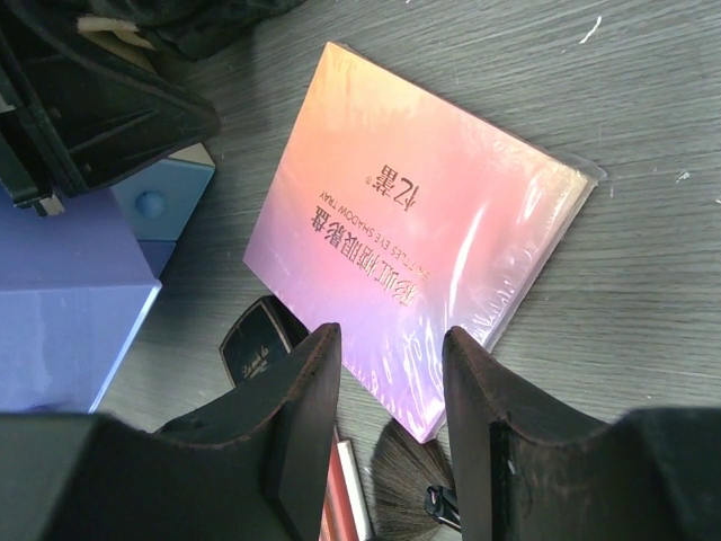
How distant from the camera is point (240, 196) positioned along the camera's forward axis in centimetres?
35.0

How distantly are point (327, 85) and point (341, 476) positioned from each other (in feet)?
0.735

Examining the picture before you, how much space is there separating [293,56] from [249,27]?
5.3cm

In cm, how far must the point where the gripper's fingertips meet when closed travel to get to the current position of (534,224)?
9.1

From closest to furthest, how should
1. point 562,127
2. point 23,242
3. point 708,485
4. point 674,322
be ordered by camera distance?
1. point 708,485
2. point 674,322
3. point 562,127
4. point 23,242

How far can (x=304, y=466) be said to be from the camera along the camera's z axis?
0.089m

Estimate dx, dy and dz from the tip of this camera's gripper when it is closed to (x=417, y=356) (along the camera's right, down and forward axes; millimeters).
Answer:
(20, 23, 92)

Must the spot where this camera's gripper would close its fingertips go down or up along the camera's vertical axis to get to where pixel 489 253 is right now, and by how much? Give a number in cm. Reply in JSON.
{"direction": "up", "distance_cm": 2.8}

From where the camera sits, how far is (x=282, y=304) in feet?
1.009

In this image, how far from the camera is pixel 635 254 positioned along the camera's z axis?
18.5 centimetres

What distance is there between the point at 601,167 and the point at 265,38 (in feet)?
0.785

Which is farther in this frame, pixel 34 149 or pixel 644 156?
pixel 34 149

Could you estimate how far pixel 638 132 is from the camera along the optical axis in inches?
7.24

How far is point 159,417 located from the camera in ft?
1.415

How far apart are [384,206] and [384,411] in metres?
0.112

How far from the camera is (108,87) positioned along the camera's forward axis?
235 millimetres

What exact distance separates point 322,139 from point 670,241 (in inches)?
7.31

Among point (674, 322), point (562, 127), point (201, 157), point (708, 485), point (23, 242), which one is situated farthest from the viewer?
point (201, 157)

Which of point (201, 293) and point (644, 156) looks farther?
point (201, 293)

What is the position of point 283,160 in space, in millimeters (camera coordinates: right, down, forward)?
(-46, -67, 303)

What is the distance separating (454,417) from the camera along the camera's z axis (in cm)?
10.9

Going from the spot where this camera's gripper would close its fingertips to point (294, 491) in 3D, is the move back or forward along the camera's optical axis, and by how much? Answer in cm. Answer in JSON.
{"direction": "back", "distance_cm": 6.7}

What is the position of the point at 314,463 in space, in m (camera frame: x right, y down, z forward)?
(-0.009, 0.039, 0.100)

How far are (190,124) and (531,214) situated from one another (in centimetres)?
18.5

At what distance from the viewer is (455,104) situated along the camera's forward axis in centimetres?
23.8

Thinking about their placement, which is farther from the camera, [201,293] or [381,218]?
[201,293]

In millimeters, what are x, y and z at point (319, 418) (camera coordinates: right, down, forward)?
(-9, 32, 106)
